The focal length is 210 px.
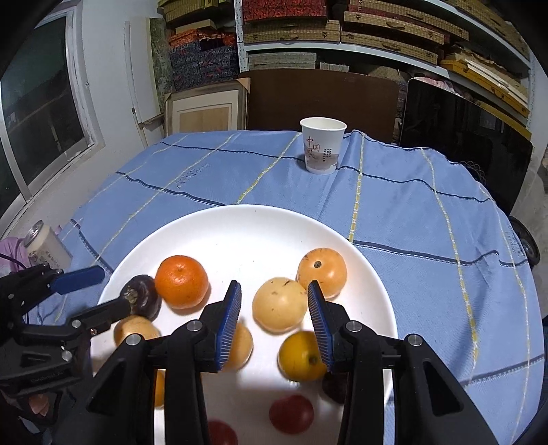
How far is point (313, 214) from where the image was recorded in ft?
0.884

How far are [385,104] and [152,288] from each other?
47.30 inches

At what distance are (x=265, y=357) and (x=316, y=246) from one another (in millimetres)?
110

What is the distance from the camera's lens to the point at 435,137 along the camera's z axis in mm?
765

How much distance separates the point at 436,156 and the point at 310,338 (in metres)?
0.487

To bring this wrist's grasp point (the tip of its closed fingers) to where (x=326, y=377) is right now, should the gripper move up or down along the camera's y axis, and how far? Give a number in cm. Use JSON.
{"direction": "down", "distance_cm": 5.8}

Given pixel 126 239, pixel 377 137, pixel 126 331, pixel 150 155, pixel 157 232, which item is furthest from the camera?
pixel 377 137

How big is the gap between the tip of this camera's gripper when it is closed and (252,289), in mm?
64

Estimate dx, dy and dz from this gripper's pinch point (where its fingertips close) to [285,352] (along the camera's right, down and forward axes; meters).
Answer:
(0.005, 0.040, -0.009)

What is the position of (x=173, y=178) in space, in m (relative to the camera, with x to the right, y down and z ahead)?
(-0.191, -0.103, 0.355)

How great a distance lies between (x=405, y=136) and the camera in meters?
0.857

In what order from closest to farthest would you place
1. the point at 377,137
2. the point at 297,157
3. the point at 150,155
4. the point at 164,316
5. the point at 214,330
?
the point at 214,330, the point at 164,316, the point at 297,157, the point at 150,155, the point at 377,137

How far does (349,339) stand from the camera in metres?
0.071

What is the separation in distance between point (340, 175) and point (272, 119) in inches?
37.26

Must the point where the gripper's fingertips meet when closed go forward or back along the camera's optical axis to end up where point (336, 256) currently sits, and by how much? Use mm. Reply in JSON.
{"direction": "forward", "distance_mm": 38}

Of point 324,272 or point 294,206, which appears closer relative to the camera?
point 324,272

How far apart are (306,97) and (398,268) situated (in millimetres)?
1083

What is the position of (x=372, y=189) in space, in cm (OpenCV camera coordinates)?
(15.2, -6.9, 30.2)

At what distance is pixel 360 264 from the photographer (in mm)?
166

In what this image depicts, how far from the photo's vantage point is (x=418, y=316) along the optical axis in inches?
6.26

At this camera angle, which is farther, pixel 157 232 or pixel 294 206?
pixel 294 206

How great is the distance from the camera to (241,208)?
0.219 m

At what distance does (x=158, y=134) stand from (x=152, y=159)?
1.149 meters

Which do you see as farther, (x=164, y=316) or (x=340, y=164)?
(x=340, y=164)

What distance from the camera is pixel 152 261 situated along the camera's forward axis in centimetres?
19.2

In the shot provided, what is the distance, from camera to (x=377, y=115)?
89.3 cm

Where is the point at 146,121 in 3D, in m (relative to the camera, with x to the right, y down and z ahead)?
(-0.890, -0.776, 1.108)
